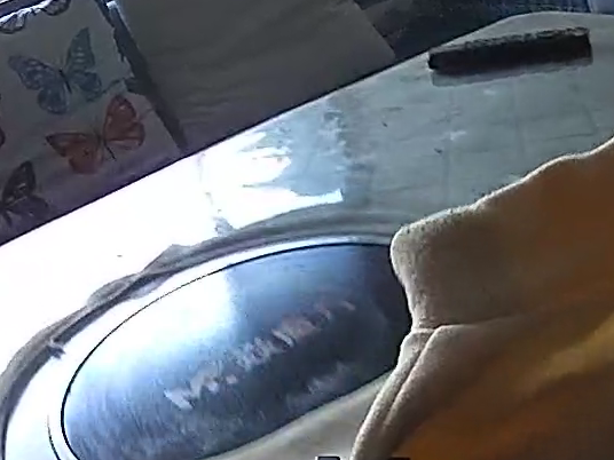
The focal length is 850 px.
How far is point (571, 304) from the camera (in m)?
0.184
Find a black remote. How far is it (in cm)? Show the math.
Pixel: (561, 44)
Edge pixels: (429, 62), (590, 40)
Apparent size = √((590 − 429)² + (62 − 40)²) = 162 px
Physical size ≈ 16.5 cm
Depth = focal length × physical size / apparent size = 850 × 16.5 / 162 = 86.6 cm
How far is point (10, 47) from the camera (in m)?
1.791
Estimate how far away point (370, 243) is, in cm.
53.5
